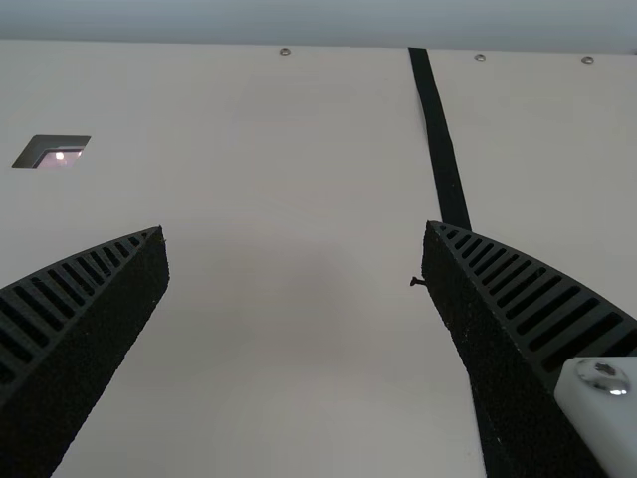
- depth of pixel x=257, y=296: 30.8 centimeters
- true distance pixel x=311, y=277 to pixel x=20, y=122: 38.8 centimeters
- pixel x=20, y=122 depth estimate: 43.7 centimeters
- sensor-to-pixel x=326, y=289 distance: 31.2 centimeters
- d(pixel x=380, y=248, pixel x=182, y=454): 20.9 centimeters
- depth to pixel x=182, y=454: 24.1 centimeters
